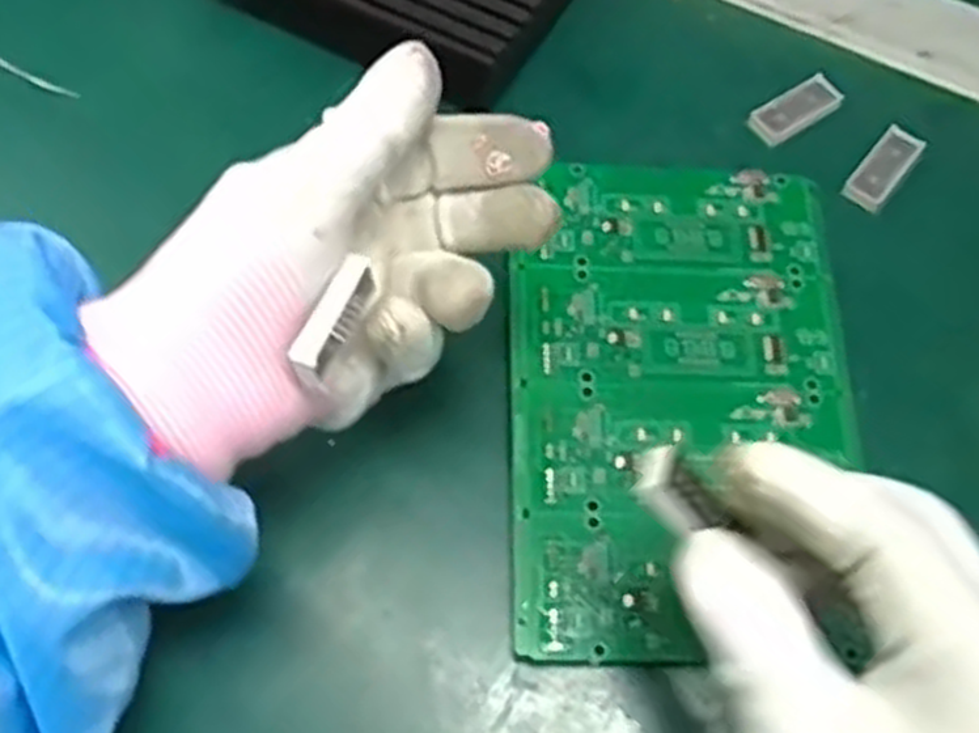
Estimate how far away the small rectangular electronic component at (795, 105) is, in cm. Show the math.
Edge pixels: (754, 133), (834, 86)
Actual span ≈ 3.7 cm
Apparent span = √((834 - 754)² + (133 - 86)²) = 93 px
Focal length ≈ 1040 px
Distance from the camera = focal length · actual span / apparent span = 1040 · 3.7 / 93 = 41.4 cm
